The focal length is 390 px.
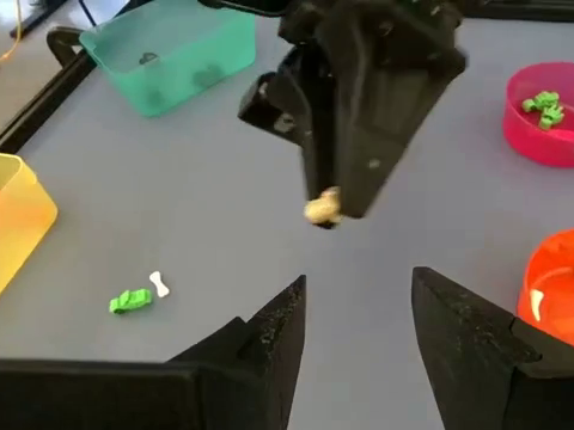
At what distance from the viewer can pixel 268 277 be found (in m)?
0.333

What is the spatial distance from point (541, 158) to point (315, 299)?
0.255 meters

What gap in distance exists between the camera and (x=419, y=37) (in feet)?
0.470

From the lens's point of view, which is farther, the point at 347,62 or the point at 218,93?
the point at 218,93

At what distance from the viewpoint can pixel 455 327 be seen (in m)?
0.075

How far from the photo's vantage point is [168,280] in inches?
13.66

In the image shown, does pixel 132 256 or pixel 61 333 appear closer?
pixel 61 333

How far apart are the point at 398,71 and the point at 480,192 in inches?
9.45

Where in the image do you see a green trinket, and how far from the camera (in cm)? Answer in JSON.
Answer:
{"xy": [130, 302], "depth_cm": 32.4}

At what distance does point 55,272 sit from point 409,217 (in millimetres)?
329

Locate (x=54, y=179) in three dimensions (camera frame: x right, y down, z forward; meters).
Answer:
(-0.255, -0.039, 0.443)

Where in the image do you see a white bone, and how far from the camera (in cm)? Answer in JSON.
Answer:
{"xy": [159, 284], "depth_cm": 34.1}

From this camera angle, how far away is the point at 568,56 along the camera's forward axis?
44.2 centimetres

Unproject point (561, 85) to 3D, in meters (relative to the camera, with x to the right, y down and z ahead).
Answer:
(0.290, -0.137, 0.385)

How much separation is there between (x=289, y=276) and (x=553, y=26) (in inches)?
18.82

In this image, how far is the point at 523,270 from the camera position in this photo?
0.301 m

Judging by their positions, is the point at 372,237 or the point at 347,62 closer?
the point at 347,62

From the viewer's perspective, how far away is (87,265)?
0.369m

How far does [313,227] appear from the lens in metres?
0.355
